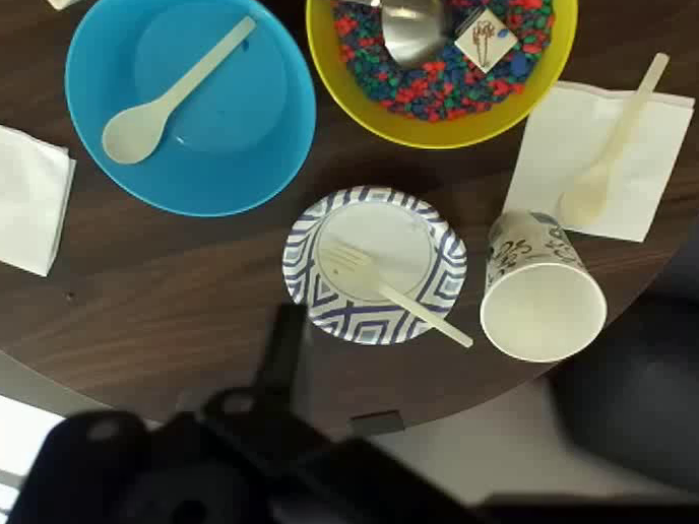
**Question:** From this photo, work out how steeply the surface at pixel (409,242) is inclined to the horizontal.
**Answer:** about 7 degrees

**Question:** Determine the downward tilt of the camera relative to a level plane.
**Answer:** about 60 degrees

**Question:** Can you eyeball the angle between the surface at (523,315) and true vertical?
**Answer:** about 84 degrees

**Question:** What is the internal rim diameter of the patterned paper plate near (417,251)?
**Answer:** about 13.5 cm

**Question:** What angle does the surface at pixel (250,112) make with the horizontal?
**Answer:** about 3 degrees

